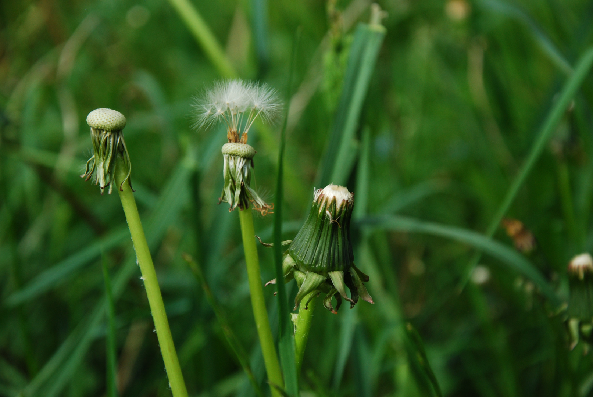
need width of the green bract @ (325, 251)
Tell me briefly.

To fit around the green bract @ (325, 251), the fingers should spread 1.2 cm.

What length does the green flower head @ (239, 124) have? Tell me briefly.

The true length of the green flower head @ (239, 124), not its pixel size, is 2.5 cm.

The green flower head @ (239, 124) — depth? Tell me briefly.

Relative to the camera, the green flower head @ (239, 124) sits at a depth of 12.7 cm.

